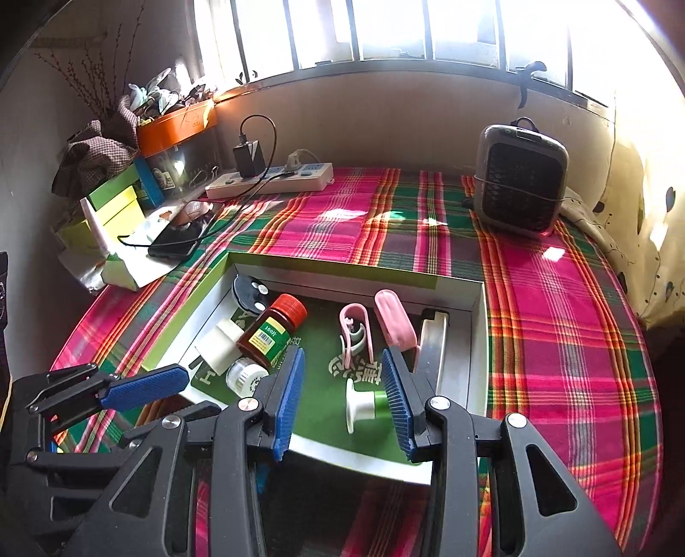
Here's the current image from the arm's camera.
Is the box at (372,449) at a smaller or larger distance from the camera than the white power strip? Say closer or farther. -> closer
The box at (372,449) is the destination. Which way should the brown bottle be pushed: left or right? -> right
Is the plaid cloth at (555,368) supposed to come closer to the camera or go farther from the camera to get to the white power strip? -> farther
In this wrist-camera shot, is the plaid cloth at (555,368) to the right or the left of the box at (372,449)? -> right
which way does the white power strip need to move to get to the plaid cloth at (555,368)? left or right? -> right
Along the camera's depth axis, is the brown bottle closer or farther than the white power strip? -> closer
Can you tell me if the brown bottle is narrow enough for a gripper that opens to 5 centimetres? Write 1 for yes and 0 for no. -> 1
